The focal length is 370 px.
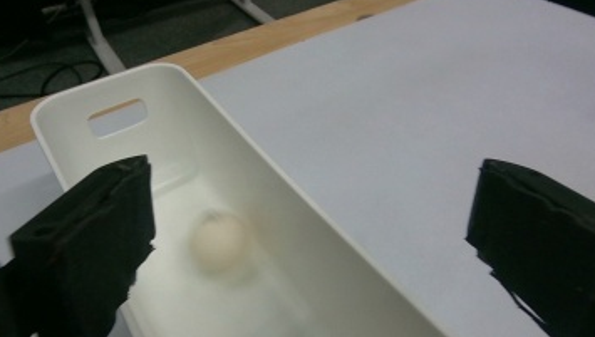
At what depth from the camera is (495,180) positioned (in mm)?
85

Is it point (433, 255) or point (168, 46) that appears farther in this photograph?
point (168, 46)

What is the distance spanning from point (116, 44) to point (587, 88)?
174.1 cm

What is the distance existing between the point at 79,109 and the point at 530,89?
455 mm

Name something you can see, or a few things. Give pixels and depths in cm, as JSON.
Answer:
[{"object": "blurred pale ball", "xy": [218, 240], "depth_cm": 24.8}]

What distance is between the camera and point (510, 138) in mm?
365

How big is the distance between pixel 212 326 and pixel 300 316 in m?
0.056

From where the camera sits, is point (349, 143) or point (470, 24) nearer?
point (349, 143)

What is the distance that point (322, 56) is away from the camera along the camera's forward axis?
44.4 cm

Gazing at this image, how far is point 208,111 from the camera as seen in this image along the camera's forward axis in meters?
0.234

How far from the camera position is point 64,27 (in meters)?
1.708

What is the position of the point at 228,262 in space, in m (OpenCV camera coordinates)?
(-0.048, 0.065, 0.250)

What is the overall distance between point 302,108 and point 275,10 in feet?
5.683

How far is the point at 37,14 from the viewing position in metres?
1.321

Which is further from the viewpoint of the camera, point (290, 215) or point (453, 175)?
point (453, 175)

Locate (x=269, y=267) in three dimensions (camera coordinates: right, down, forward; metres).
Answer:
(-0.020, 0.068, 0.249)

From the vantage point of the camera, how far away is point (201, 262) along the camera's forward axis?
9.83 inches

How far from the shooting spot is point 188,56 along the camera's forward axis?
466mm
